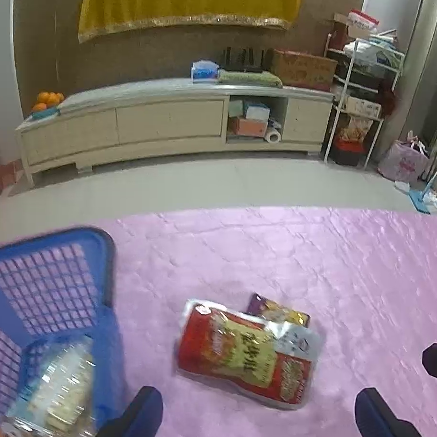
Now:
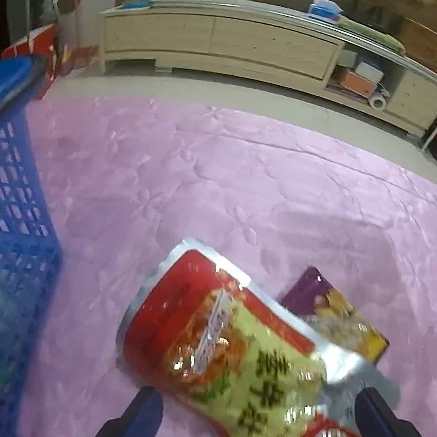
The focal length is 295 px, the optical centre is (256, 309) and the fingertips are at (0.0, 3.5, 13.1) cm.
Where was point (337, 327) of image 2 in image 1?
[274, 315]
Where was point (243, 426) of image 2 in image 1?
[246, 369]
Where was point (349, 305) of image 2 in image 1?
[279, 305]
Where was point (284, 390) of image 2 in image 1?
[258, 347]
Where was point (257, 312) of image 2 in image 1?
[234, 319]
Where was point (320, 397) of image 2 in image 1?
[276, 345]
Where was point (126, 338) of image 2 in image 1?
[179, 354]
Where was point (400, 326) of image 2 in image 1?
[315, 304]
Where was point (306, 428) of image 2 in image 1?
[275, 361]
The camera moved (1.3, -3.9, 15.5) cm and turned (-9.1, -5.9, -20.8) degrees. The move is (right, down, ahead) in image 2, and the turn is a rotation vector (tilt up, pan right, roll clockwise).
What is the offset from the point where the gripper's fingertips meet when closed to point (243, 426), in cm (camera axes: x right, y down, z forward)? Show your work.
Same point in image 1: (246, 369)
Lens distortion: small
Corrected for the turn = (246, 369) rotated by (9.1, 5.9, 20.8) degrees = (264, 320)
Parallax in y = 320 - 426 = -106 px
Pixels from centre = 320 - 309 = 11 px
Depth = (focal length * move down - pixels from centre * move ahead) / parallax = (295 * (-3.9) - 11 * 15.5) / (-106) = (-1150.5 - 170.5) / (-106) = -1321 / (-106) = 12.5 cm
Right of the camera: about -0.6 cm
Down from the camera: about 5.2 cm
From the fingertips = (right, down, depth) - fingertips = (-0.6, 5.2, 12.5) - (0.0, 3.5, 13.1) = (-0.6, 1.7, -0.6) cm
Would the fingertips close on that exact spot? maybe
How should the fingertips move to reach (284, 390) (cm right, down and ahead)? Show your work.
Same point in image 1: (258, 347)
Lens distortion: small
Corrected for the turn = (258, 347) rotated by (9.1, 5.9, 20.8) degrees = (283, 305)
Parallax in y = 305 - 390 = -85 px
Pixels from centre = 305 - 309 = -4 px
Depth = (focal length * move down - pixels from centre * move ahead) / parallax = (295 * (-3.9) - (-4) * 15.5) / (-85) = (-1150.5 - (-62)) / (-85) = -1088.5 / (-85) = 12.8 cm
Right of the camera = (x - centre x) * depth / focal length = (284 - 256) * 12.8 / 295 = 1.2 cm
Down from the camera = (y - centre y) * depth / focal length = (390 - 309) * 12.8 / 295 = 3.5 cm
From the fingertips = (right, down, depth) - fingertips = (1.2, 3.5, 12.8) - (0.0, 3.5, 13.1) = (1.2, 0.0, -0.3) cm
Would the fingertips close on that exact spot? yes
